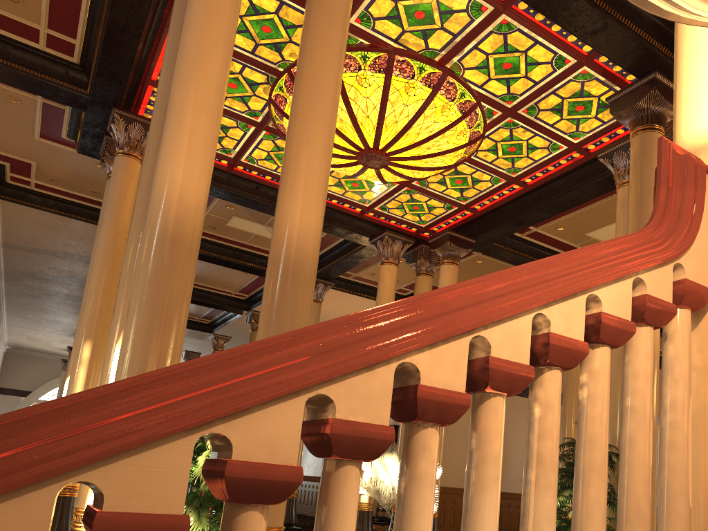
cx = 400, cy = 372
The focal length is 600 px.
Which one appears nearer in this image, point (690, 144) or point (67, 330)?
point (690, 144)

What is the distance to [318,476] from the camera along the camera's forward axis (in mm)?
20388

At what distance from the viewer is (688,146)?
149 centimetres

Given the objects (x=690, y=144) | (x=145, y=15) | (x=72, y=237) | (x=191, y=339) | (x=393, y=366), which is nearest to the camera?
(x=393, y=366)

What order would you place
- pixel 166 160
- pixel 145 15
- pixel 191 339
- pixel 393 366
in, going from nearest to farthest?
pixel 393 366 → pixel 166 160 → pixel 145 15 → pixel 191 339

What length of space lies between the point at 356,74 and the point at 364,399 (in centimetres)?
719

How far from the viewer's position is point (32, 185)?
11.3m

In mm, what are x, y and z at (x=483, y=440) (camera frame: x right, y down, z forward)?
(134, 109, 969)

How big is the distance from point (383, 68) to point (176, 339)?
4.83m

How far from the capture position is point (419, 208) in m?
10.8

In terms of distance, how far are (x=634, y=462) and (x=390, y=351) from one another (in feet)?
1.99

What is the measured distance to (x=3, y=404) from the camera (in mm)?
29565

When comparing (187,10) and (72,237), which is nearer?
(187,10)

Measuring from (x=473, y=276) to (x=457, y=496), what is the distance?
18.2 feet

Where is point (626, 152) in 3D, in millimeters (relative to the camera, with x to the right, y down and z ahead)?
(2884, -2855, 7796)

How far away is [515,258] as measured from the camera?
1204 centimetres

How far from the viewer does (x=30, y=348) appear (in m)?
29.4

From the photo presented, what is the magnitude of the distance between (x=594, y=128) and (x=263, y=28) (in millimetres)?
4414

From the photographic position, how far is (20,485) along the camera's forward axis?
0.59 meters

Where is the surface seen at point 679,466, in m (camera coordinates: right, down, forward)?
(0.58, 0.19, 1.24)

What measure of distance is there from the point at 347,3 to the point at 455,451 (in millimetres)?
12057

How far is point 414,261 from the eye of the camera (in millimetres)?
11807

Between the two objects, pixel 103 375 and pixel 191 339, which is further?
pixel 191 339
